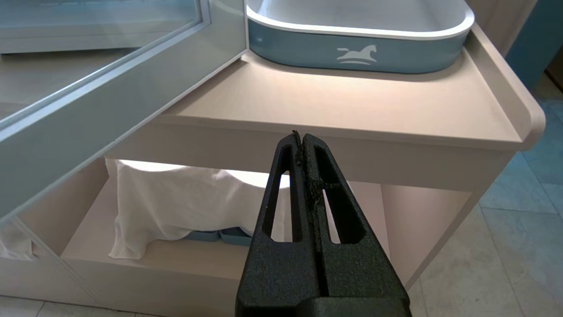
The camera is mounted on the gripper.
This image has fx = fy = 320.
Query: What's the distance from my viewpoint to the spot at x=536, y=277?
(A) 119.9 cm (B) 53.3 cm (C) 79.9 cm (D) 35.5 cm
Result: A
Query: What's the distance from my viewpoint to the spot at x=60, y=121?
(A) 54.9 cm (B) 26.1 cm
Result: B
Query: What's the distance from my viewpoint to the spot at x=7, y=267?
(A) 85.3 cm (B) 42.8 cm
Result: A
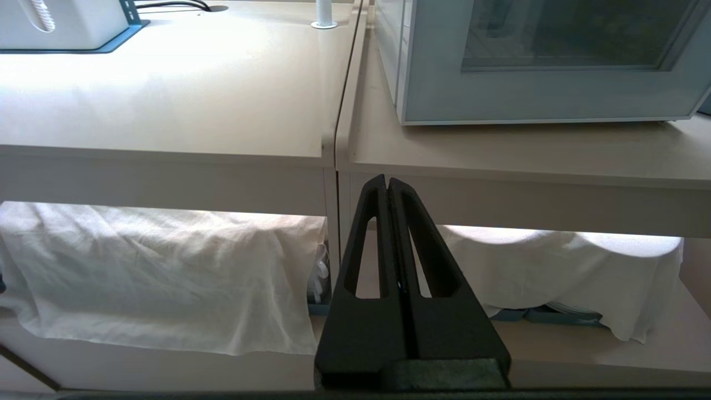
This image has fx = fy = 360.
Query: What's the distance from my viewpoint to the spot at x=396, y=153?
(A) 19.4 cm (B) 43.2 cm (C) 28.9 cm
Result: B
Query: What's the distance from my viewpoint to the spot at x=320, y=208?
(A) 91.6 cm (B) 48.4 cm
Result: B
Query: What's the distance from my viewpoint to the spot at x=322, y=267?
(A) 75.3 cm (B) 163.3 cm
Result: A
